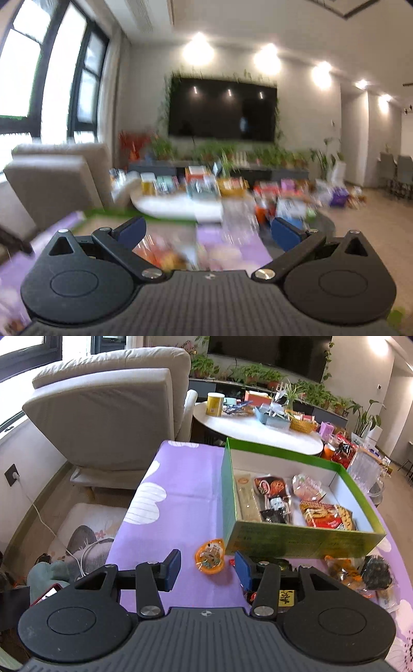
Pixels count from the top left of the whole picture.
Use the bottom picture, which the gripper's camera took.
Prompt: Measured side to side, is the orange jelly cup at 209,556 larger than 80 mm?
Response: no

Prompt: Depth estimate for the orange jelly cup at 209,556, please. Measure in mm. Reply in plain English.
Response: The orange jelly cup at 209,556 sits 226 mm from the camera.

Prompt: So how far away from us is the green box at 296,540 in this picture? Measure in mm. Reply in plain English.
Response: The camera is separated from the green box at 296,540 by 219 mm.

